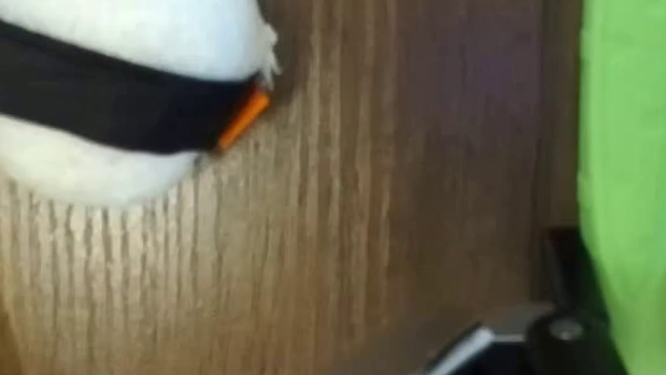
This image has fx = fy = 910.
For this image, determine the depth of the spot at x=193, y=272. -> 17.1 centimetres
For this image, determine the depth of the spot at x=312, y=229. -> 16.7 centimetres
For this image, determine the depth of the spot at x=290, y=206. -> 16.7 centimetres
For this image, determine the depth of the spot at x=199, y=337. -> 17.3 centimetres
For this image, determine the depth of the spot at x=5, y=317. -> 17.6 centimetres
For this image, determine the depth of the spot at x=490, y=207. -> 16.3 centimetres
